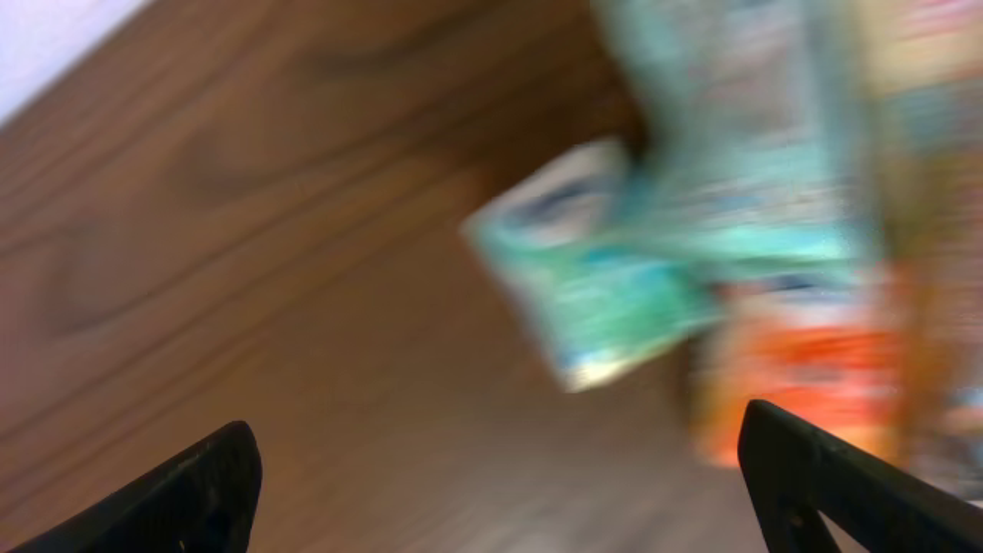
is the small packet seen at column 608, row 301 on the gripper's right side yes
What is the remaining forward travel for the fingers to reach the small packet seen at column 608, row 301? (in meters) Roughly 0.081 m ahead of the tips.
